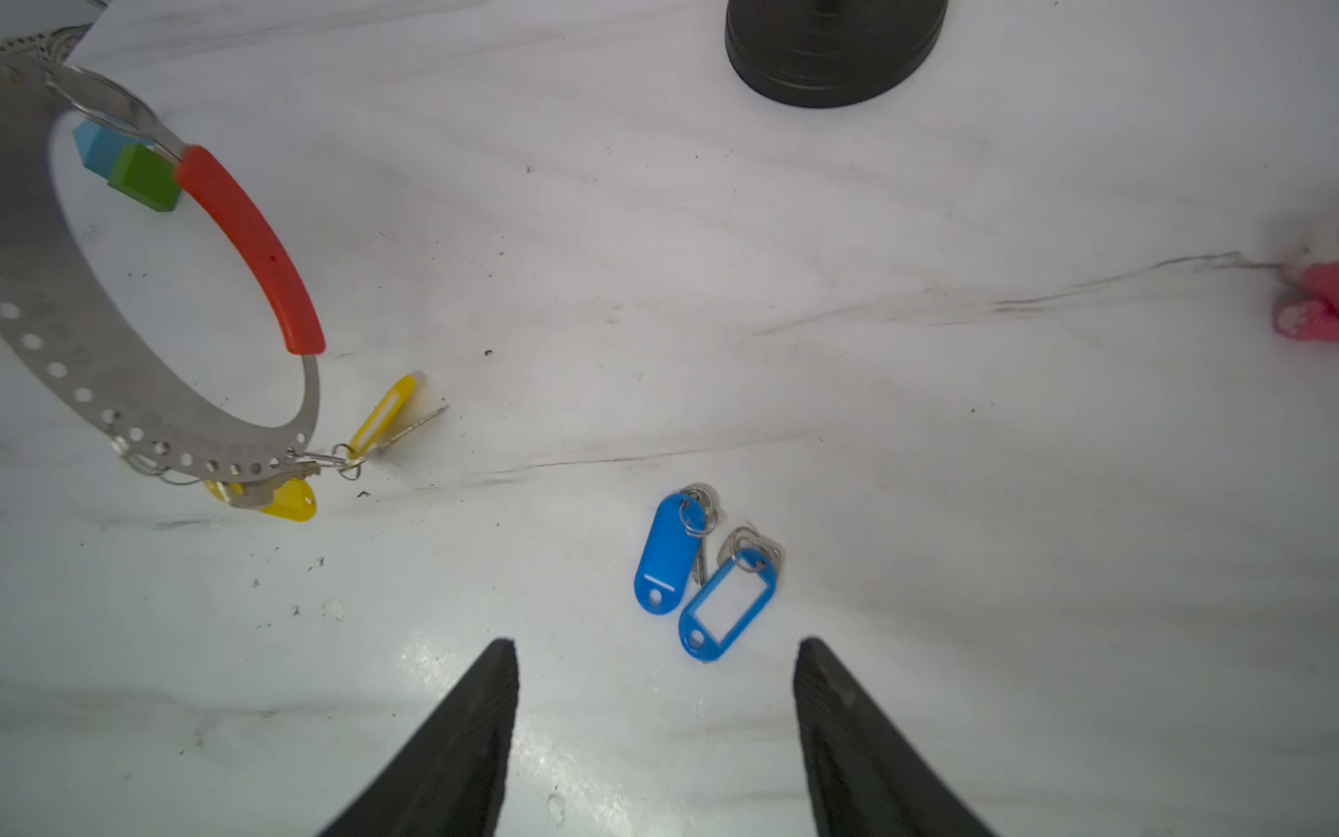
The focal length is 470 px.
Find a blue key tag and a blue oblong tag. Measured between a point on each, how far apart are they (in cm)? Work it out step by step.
Blue key tag: at (732, 600), depth: about 19.8 cm
Blue oblong tag: at (671, 545), depth: about 20.5 cm
Difference in the image plane: about 3.2 cm
Depth difference = 20.5 - 19.8 = 0.7 cm
Total distance = sqrt(difference in the image plane^2 + depth difference^2) = sqrt(3.2^2 + 0.7^2) = 3.3 cm
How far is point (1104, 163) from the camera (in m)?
0.213
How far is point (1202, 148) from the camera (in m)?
0.207
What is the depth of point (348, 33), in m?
0.345
